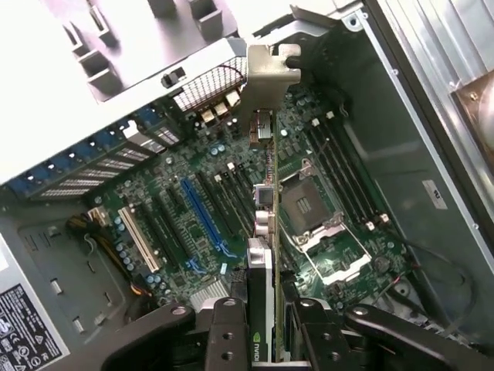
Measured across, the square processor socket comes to forty-eight millimetres.
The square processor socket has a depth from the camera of three hundred eighty-two millimetres.
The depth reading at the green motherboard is three hundred seventy-seven millimetres.
